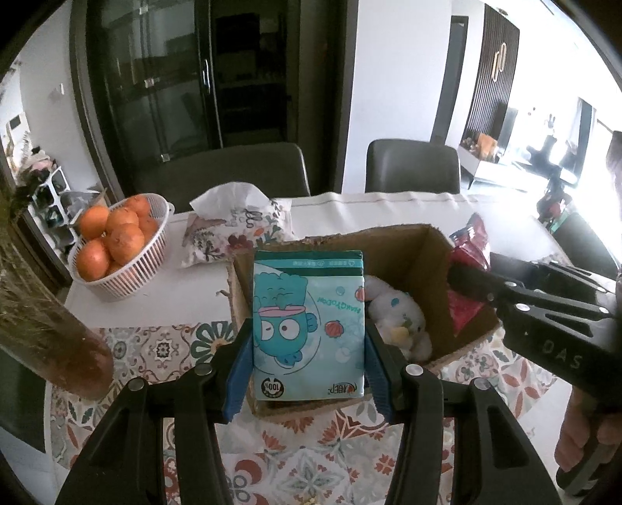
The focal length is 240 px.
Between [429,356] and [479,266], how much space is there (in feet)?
0.589

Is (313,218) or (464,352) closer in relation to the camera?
(464,352)

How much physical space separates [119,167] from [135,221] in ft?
4.331

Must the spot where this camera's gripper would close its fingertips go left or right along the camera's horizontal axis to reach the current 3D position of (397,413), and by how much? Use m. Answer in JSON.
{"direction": "right", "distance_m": 0.028}

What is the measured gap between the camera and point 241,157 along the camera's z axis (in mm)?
490

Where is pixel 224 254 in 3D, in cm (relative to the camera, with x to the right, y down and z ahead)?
(-14.0, -1.7, 38.1)

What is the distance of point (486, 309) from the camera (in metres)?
0.188

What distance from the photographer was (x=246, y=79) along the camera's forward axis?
3.399 ft

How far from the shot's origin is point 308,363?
0.323ft

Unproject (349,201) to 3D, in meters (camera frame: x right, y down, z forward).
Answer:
(0.096, -0.147, 0.539)

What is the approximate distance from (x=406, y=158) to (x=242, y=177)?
0.449 meters

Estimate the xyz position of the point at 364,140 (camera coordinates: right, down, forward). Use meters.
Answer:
(0.330, -0.733, 1.255)

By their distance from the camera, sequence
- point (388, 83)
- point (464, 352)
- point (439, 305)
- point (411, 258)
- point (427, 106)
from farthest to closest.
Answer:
1. point (427, 106)
2. point (388, 83)
3. point (411, 258)
4. point (439, 305)
5. point (464, 352)

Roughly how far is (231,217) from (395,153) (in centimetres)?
47.7

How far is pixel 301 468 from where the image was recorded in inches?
8.04

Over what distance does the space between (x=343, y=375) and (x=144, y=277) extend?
40.0 cm

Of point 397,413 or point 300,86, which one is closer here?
point 397,413

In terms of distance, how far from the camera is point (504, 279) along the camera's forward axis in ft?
0.319

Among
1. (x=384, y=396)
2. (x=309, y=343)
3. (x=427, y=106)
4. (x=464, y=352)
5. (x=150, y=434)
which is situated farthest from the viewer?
(x=427, y=106)

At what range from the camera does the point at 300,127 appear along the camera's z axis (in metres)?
1.355

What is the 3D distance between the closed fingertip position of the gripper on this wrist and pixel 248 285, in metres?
0.134

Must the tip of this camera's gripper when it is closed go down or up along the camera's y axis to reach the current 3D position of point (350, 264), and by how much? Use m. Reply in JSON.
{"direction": "up", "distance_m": 0.035}

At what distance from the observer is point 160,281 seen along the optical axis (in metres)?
0.373

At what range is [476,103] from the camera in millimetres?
1680

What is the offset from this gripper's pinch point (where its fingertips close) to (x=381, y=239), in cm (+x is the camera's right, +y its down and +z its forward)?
(8.0, -6.1, 12.2)

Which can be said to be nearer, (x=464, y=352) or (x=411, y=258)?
(x=464, y=352)

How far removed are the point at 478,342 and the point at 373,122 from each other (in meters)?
1.364
